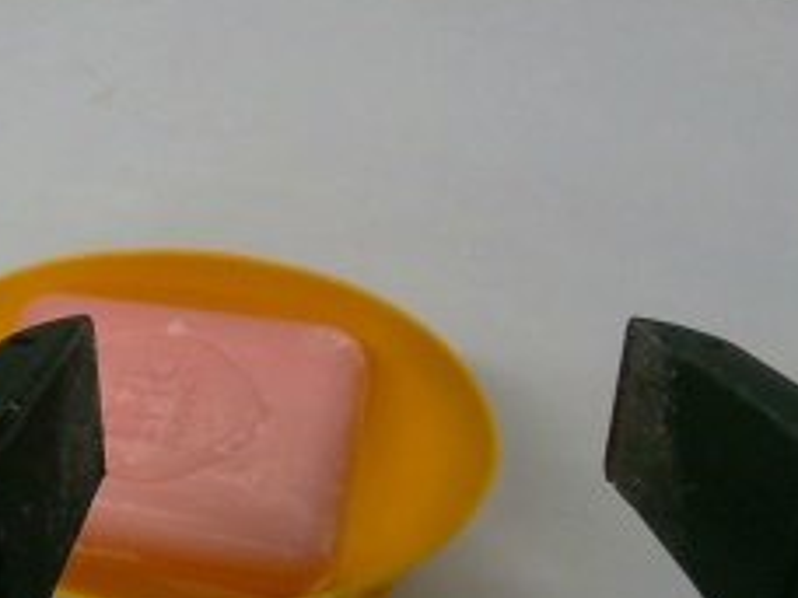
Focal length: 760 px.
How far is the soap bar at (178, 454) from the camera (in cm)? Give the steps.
True span ≈ 5.2 cm
Edges: (164, 573), (197, 312)
Span in the image = sqrt((197 - 164)^2 + (573 - 312)^2) = 263 px
Depth = focal length * true span / span in the image = 760 * 5.2 / 263 = 15.0 cm
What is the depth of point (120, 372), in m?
0.15
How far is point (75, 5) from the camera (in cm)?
31.4
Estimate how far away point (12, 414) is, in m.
0.08
